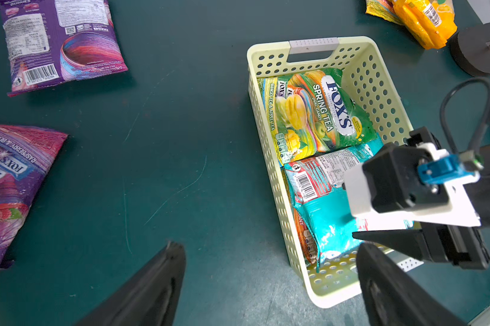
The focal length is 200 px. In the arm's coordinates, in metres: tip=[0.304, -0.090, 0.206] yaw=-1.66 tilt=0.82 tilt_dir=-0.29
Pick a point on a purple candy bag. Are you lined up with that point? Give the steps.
Purple candy bag: pixel (58, 24)
Spot straight below the gripper: (241, 229)
Offset right in the image ≈ -0.272 m
Offset up in the image ≈ 0.259 m
Image right, in the arm's axes = (cos(yaw), sin(yaw)) = (cos(-1.66), sin(-1.66)) = (-0.089, -0.996)
Image up, in the arm's axes = (-sin(yaw), cos(yaw)) = (0.996, -0.089)
Move = offset right × image right + offset up × image up = -0.272 × (-0.089, -0.996) + 0.259 × (0.996, -0.089) = (0.282, 0.248) m
New position = tip + move = (0.304, -0.090) + (0.282, 0.248) = (0.586, 0.158) m
Length of the move = √(0.282² + 0.248²) = 0.376 m
Lined up (within 0.02 m)? 0.376 ≥ 0.02, so no
